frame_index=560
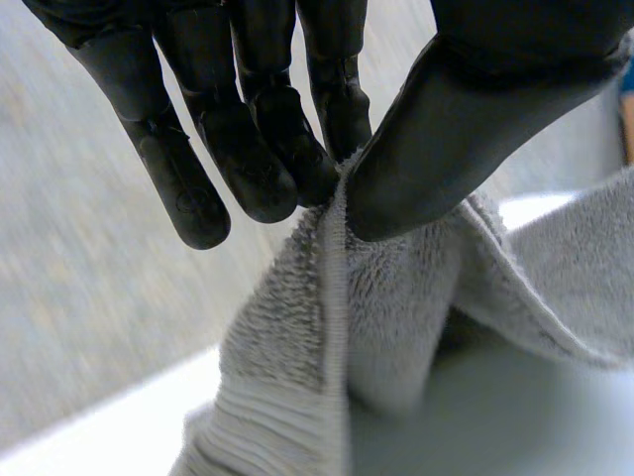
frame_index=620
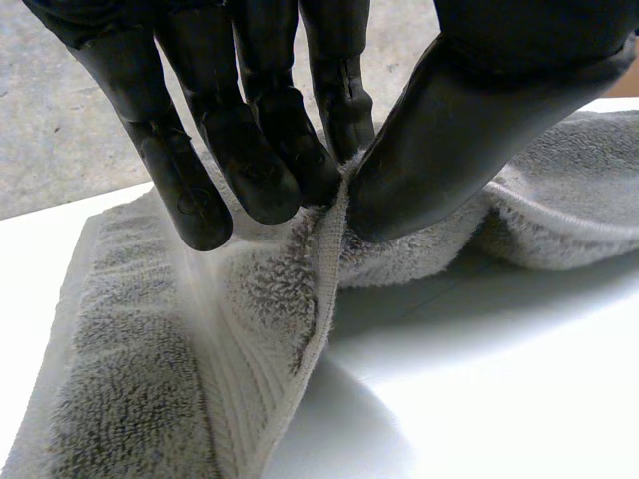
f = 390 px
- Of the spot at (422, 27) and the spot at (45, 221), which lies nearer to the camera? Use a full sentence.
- When the spot at (422, 27) and the spot at (45, 221) are compared by distance to the camera, the closer is the spot at (45, 221).
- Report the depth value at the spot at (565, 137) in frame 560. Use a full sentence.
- The camera is separated from the spot at (565, 137) in frame 560 by 41.4 in.
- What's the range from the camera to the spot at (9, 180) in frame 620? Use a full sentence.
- The camera is separated from the spot at (9, 180) in frame 620 by 20.3 in.
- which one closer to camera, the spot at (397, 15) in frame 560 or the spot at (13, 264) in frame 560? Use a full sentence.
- Of the spot at (13, 264) in frame 560 and the spot at (397, 15) in frame 560, the one nearer the lens is the spot at (13, 264) in frame 560.
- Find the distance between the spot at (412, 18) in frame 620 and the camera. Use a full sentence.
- From the lens, the spot at (412, 18) in frame 620 is about 32.1 in away.
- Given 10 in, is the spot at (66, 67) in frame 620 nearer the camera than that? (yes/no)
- No.
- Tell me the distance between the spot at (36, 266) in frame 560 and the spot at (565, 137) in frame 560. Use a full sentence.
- The straight-line distance between the spot at (36, 266) in frame 560 and the spot at (565, 137) in frame 560 is 47.9 in.
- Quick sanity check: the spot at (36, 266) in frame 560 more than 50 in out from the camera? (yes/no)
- No.
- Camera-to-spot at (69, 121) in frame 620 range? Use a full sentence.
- Looking through the camera, the spot at (69, 121) in frame 620 is about 21.1 in away.
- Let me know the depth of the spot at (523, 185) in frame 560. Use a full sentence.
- The spot at (523, 185) in frame 560 has a depth from the camera of 38.2 in.
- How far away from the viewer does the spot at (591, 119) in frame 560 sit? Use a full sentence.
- The z-distance from the camera to the spot at (591, 119) in frame 560 is 43.9 in.
